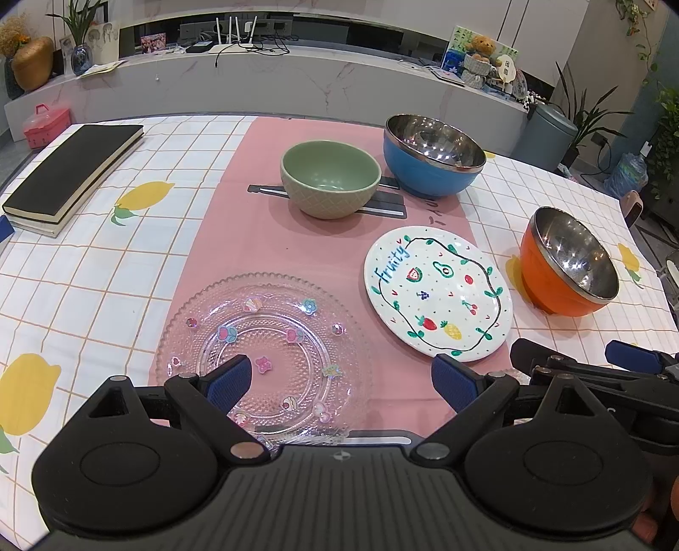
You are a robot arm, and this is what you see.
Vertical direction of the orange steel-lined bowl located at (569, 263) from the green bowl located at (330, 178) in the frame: down
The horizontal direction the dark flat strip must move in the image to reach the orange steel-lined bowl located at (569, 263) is right.
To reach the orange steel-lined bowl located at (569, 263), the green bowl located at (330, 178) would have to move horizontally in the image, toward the right.
